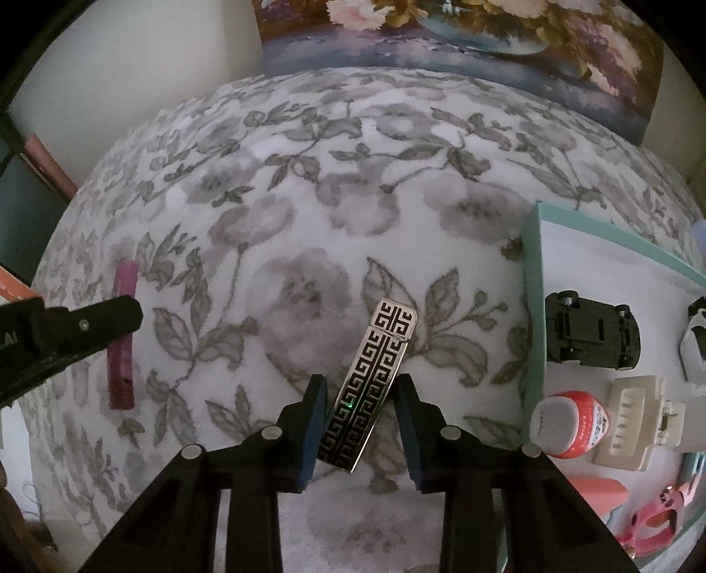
- What's the distance from my viewpoint to the spot at (408, 328)?
- Seen from the camera, the spot at (408, 328) lies at a depth of 13.0 cm.
- What's the distance from my viewpoint to the spot at (354, 152)?
- Seen from the camera, the spot at (354, 152) lies at a depth of 18.5 cm.
- What's the distance from my viewpoint to the spot at (351, 169)?
- Seen from the camera, the spot at (351, 169) lies at a depth of 17.8 cm.
- What's the distance from my viewpoint to the spot at (465, 329)?
- Seen from the camera, the spot at (465, 329) lies at a depth of 13.1 cm.
